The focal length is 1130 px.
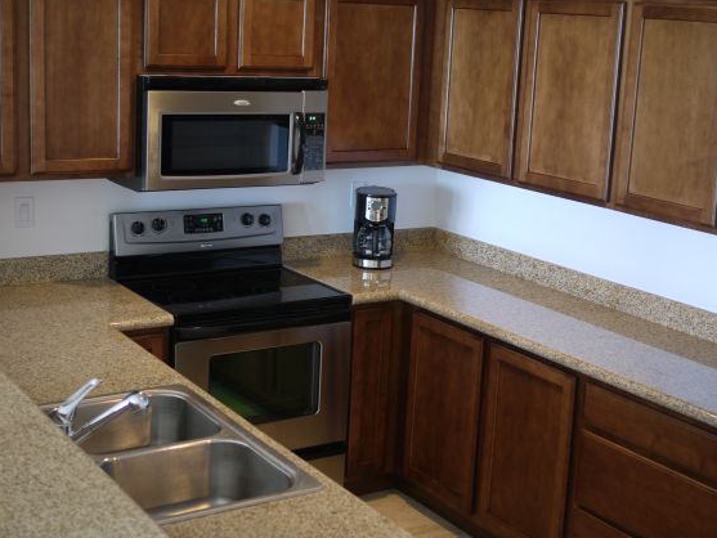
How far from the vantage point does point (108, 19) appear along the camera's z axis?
12.5 ft

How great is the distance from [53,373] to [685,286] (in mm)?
2162

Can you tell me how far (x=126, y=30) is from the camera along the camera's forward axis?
12.6ft

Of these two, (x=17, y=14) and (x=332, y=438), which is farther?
(x=332, y=438)

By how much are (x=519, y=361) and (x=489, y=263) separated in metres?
1.03

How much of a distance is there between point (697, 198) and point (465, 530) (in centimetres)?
163

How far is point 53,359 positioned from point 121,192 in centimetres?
116

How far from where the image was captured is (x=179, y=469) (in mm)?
2641

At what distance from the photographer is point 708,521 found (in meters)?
3.25

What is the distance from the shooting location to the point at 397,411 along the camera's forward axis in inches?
177

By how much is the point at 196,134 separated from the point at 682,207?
1.71 metres

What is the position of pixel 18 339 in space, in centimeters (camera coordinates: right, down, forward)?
(-103, 21, 348)

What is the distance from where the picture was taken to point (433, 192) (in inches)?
201

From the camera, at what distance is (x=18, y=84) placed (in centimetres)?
372

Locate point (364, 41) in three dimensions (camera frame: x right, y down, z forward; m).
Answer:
(0.03, -0.89, 4.41)

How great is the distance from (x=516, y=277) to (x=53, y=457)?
3.03 metres

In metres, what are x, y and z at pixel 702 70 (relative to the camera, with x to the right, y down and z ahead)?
(1.06, -0.61, 3.43)

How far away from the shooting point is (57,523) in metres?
1.64

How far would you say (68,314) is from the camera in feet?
12.4

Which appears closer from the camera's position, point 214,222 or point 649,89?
point 649,89

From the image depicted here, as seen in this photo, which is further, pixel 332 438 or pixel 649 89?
pixel 332 438
